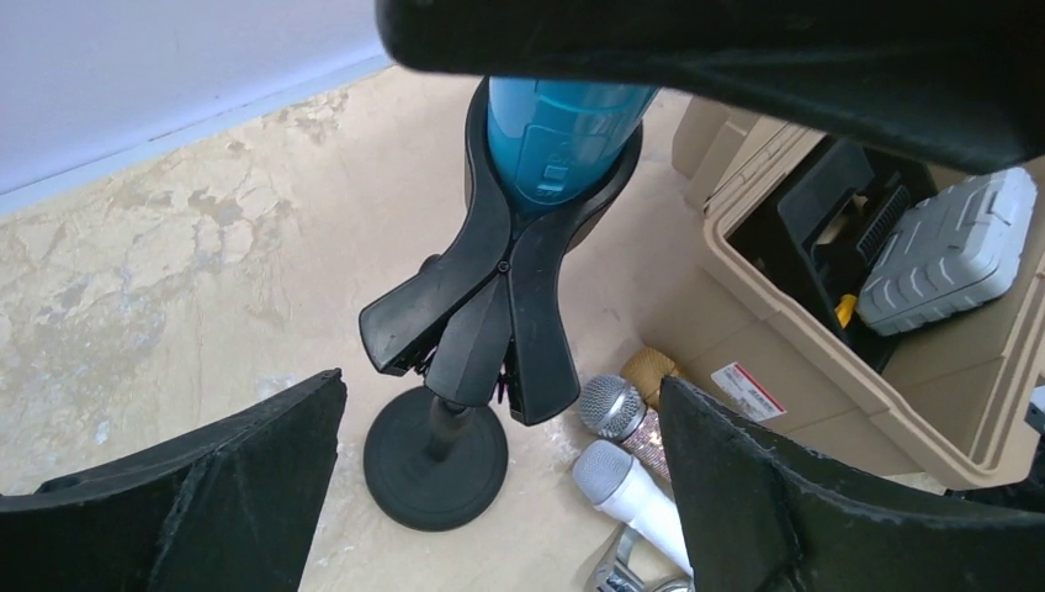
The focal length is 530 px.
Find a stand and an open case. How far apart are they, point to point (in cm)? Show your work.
Stand: at (434, 463), depth ≈ 40.0 cm
Open case: at (937, 407), depth ≈ 39.0 cm
Difference across the image ≈ 37.9 cm
Depth difference = 40.0 - 39.0 = 1.0 cm
Distance = sqrt(difference across the image^2 + depth difference^2) = sqrt(37.9^2 + 1.0^2) = 37.9 cm
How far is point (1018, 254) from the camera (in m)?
0.444
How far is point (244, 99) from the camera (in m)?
0.521
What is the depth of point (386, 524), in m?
0.384
